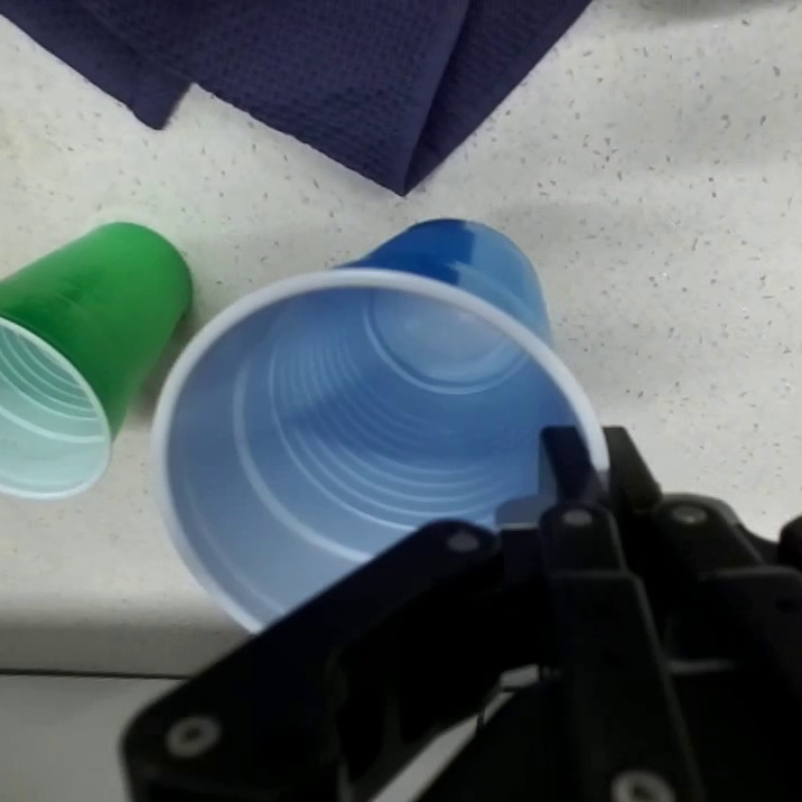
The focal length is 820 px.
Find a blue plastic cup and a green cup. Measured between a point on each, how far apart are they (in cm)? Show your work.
Blue plastic cup: pixel (369, 388), depth ≈ 25.0 cm
Green cup: pixel (20, 362), depth ≈ 35.4 cm
Difference in the image plane ≈ 15.9 cm
Depth difference = 35.4 - 25.0 = 10.4 cm
Total distance = sqrt(difference in the image plane^2 + depth difference^2) = sqrt(15.9^2 + 10.4^2) = 19.0 cm
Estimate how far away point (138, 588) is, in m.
0.58
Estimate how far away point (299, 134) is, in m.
0.34
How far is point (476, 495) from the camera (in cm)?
22.5
